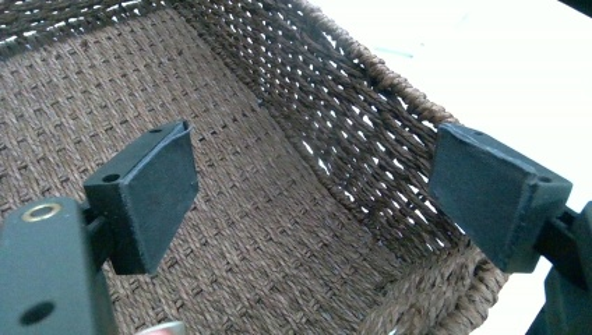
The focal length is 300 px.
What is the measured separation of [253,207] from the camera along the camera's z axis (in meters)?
0.228

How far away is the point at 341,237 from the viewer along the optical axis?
0.225 meters

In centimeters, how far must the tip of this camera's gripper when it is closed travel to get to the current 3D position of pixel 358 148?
10.0

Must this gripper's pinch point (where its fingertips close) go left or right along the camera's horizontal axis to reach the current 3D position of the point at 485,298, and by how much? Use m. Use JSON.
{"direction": "right", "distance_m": 0.057}

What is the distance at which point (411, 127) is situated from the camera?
0.157m

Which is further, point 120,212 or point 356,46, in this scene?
point 356,46

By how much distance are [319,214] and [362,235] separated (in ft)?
0.118

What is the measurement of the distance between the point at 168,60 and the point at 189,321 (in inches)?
9.17

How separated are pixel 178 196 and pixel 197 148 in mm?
167

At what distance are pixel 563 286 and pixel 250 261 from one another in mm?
173

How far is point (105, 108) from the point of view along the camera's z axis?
0.255m

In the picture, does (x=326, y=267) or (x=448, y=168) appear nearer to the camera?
(x=448, y=168)

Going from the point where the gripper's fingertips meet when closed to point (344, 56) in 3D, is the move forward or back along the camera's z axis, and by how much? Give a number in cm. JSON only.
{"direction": "forward", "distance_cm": 6.2}

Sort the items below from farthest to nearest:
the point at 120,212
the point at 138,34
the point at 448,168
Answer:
1. the point at 138,34
2. the point at 448,168
3. the point at 120,212

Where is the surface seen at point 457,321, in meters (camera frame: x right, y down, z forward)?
(0.050, 0.048, 0.094)

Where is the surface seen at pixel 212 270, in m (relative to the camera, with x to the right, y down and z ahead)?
(-0.055, 0.068, 0.201)

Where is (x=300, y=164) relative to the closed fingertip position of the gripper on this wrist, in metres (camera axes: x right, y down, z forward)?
(-0.001, 0.002, 0.145)

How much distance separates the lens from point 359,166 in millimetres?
208

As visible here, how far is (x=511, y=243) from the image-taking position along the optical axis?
0.073 metres

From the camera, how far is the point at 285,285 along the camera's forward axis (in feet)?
0.664

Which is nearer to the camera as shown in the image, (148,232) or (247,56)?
(148,232)

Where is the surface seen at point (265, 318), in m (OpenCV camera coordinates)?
(-0.019, 0.096, 0.191)

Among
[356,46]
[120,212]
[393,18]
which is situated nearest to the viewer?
[120,212]

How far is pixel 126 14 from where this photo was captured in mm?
312

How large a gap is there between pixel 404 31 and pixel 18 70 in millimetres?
404

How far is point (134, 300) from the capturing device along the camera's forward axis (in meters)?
0.185

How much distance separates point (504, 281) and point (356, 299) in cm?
11.8
